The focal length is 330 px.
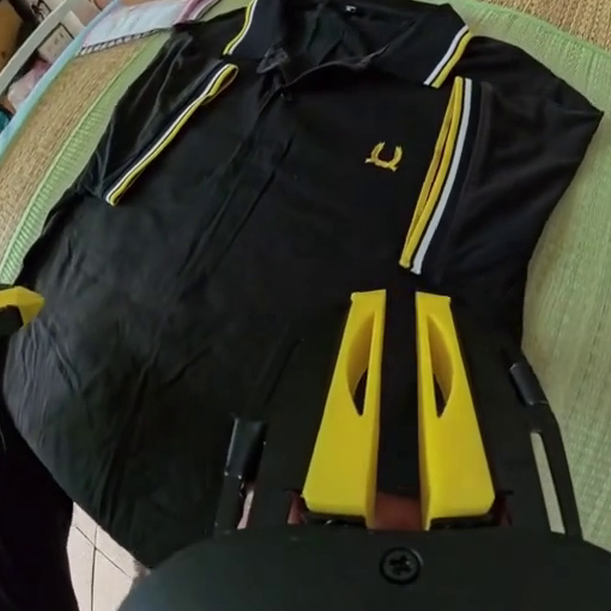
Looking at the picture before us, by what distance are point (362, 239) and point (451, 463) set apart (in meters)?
0.213

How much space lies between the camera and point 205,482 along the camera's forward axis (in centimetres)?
24.7

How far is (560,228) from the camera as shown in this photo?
0.694 ft

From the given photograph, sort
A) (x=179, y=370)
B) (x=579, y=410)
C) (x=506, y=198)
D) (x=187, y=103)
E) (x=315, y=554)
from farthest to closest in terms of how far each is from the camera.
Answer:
1. (x=187, y=103)
2. (x=179, y=370)
3. (x=506, y=198)
4. (x=579, y=410)
5. (x=315, y=554)

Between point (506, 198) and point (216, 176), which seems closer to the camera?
point (506, 198)

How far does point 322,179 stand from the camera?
0.275m

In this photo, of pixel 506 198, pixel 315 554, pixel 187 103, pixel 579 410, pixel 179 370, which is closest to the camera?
pixel 315 554

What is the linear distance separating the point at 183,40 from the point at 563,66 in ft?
1.548

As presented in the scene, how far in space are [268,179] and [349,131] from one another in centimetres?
8.4

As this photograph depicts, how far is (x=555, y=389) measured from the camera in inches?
7.54

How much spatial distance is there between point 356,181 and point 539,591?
279mm

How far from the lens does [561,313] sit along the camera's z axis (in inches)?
7.88

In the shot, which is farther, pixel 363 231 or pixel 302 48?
pixel 302 48

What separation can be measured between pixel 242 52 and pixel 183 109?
10.1cm

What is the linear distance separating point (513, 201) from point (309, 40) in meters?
0.291

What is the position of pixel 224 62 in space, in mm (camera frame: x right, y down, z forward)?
(-110, -272, 331)

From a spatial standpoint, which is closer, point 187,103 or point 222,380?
point 222,380

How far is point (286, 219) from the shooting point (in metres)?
0.277

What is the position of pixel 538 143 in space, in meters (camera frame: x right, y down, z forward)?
(0.192, -0.144, 0.218)

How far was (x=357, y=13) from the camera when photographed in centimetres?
29.9

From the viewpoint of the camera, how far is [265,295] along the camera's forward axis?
268 millimetres

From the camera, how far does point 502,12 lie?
26.0 centimetres

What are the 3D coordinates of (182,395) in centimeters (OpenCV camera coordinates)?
(-10.4, 7.2, 26.9)
